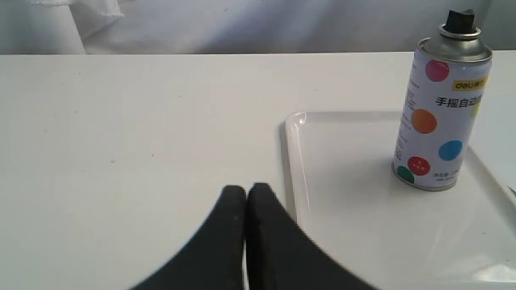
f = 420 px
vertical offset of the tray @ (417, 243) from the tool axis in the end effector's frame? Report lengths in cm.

down by 14.6 centimeters

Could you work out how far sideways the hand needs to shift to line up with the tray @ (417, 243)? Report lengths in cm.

right by 14.2 centimeters

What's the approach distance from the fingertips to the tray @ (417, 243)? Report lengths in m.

0.188 meters

